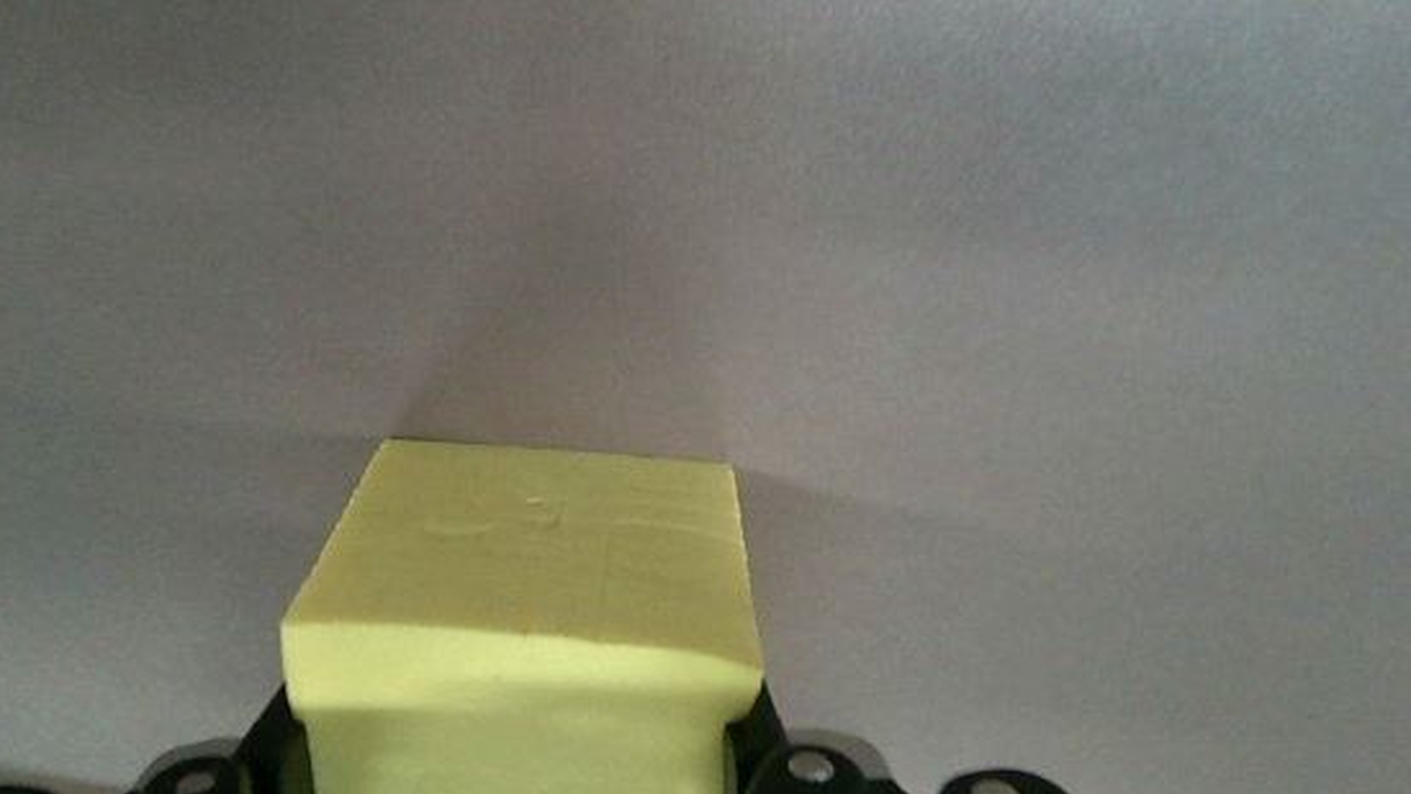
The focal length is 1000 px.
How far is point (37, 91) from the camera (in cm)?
16.0
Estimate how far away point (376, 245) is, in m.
0.17
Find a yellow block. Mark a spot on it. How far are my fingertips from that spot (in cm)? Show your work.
Where the fingertips would meet: pixel (529, 674), depth ≈ 16.4 cm
Yellow block: pixel (523, 641), depth ≈ 12.2 cm
Forward = object depth - fingertip depth = 12.2 - 16.4 = -4.2 cm
Right of the fingertips ≈ 0.2 cm
Down from the fingertips ≈ -1.9 cm
Total distance = sqrt(forward^2 + right^2 + down^2) = sqrt((-4.2)^2 + 0.2^2 + (-1.9)^2) = 4.6 cm
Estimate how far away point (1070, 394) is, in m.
0.17
